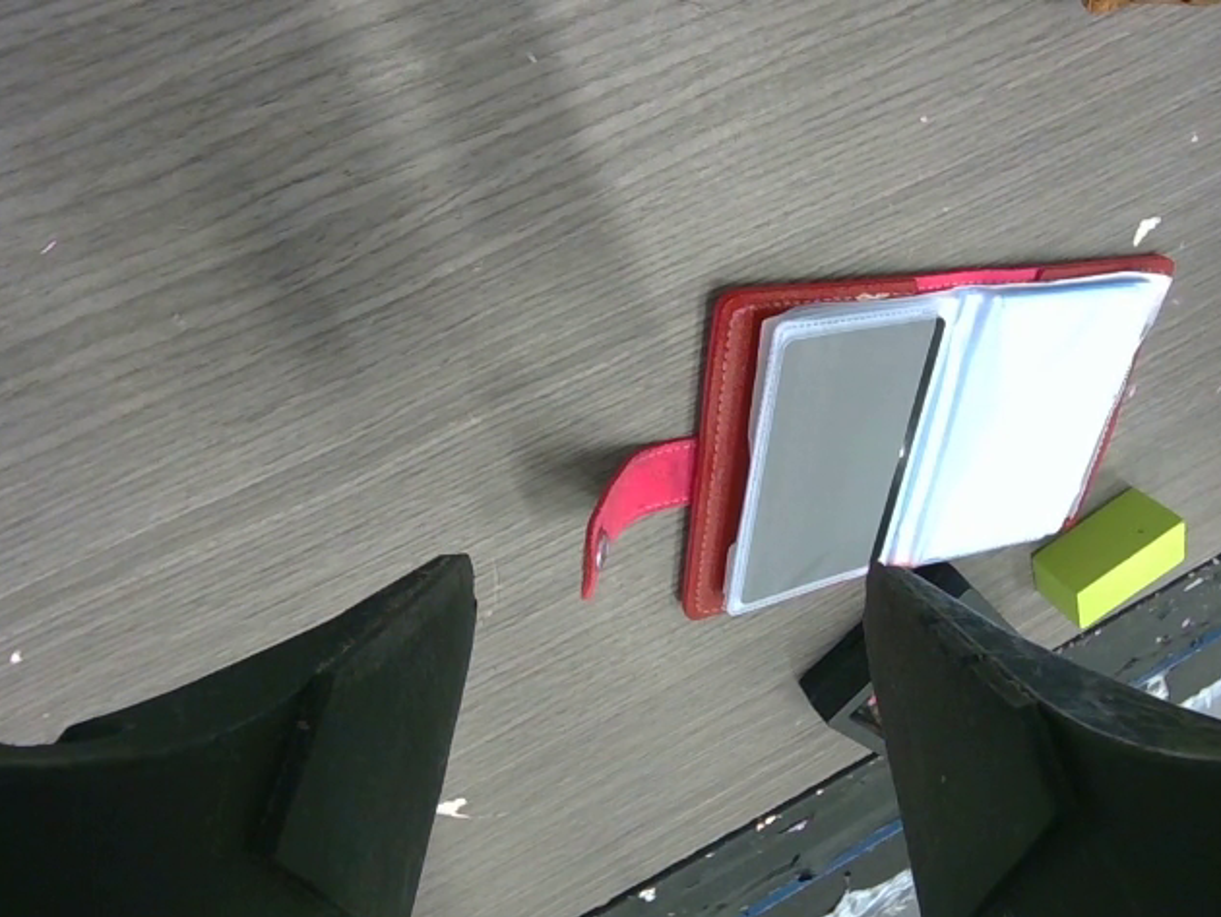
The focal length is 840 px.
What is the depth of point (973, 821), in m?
0.09
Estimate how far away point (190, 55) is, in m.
0.14
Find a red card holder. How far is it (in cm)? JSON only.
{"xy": [688, 470], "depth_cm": 22.8}
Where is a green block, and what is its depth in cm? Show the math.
Location: (1111, 557)
Edge pixels: (1048, 600), (1173, 512)
Size in pixels = sqrt((1173 - 1048)**2 + (600 - 512)**2) = 153 px
Real size ~ 5.6 cm
Distance from the camera = focal length * real size / size in pixels = 840 * 5.6 / 153 = 30.7 cm
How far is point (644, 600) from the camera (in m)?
0.25
